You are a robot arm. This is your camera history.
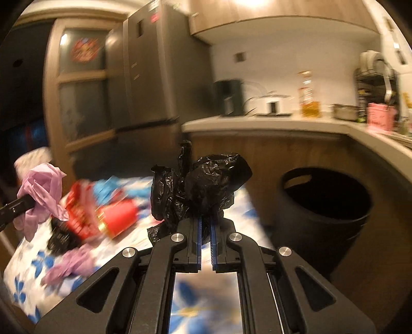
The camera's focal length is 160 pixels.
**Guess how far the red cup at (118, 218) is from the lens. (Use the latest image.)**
about 281 mm

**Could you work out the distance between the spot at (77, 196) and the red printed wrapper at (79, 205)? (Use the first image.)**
about 22 mm

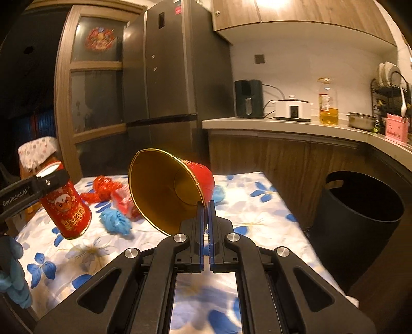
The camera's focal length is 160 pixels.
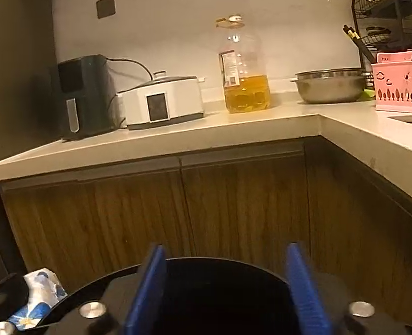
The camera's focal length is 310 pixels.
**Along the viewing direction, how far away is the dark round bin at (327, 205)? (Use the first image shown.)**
about 332 mm

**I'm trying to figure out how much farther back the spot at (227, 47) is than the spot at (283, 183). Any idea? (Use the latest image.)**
about 275 mm

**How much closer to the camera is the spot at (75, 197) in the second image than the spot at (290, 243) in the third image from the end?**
86 mm

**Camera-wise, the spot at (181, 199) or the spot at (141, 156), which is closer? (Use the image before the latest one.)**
the spot at (141, 156)

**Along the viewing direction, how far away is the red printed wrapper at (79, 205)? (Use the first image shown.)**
about 285 mm

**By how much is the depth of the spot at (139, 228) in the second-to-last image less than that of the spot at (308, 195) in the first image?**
83 mm

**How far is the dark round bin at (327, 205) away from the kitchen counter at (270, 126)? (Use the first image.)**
about 532 mm

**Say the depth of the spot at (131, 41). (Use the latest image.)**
about 1224 mm

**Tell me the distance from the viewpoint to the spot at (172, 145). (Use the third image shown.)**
about 722 mm

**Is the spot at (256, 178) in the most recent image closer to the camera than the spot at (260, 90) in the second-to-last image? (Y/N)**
Y

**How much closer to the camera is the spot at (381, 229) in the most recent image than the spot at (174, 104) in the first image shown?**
512 mm

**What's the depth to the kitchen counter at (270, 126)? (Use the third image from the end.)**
about 755 mm

